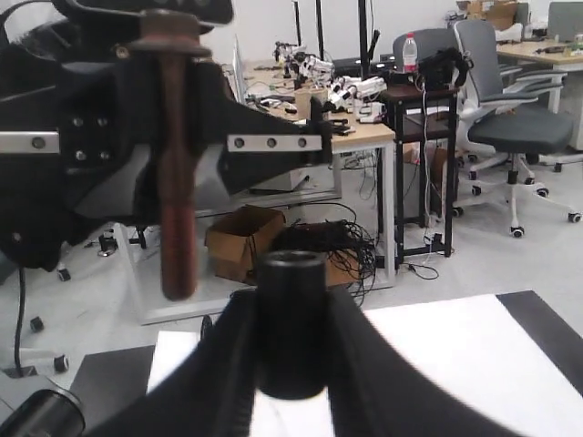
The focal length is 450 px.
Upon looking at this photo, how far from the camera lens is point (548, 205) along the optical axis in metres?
2.655

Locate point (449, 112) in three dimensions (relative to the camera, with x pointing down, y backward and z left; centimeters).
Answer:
(-39.1, -202.7, -71.0)

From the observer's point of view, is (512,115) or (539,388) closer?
(539,388)

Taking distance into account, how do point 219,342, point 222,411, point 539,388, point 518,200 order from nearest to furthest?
point 222,411 → point 219,342 → point 539,388 → point 518,200

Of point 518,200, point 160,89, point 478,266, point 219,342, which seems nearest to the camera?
point 219,342

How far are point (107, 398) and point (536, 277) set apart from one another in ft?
6.315

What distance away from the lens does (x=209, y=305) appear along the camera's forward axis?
2.073 m

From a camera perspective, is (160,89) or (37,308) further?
(37,308)

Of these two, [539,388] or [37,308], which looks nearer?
[539,388]

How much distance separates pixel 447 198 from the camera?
2277 millimetres

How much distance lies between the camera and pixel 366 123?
1.997m

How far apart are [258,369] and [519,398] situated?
62.5cm

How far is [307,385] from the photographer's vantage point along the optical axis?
10.6cm

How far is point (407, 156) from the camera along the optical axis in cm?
240.7

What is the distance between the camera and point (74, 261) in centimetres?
267.2

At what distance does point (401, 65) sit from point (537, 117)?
0.981 metres

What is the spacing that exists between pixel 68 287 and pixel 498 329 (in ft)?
7.538

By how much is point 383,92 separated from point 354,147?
1.135 ft

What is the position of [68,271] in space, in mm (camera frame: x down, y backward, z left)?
(419, -2567, 1283)

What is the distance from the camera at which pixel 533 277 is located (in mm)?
2023

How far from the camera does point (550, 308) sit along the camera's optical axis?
0.765m

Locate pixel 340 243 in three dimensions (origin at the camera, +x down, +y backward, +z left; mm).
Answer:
(215, -2131, -227)

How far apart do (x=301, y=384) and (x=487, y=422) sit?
0.051 metres
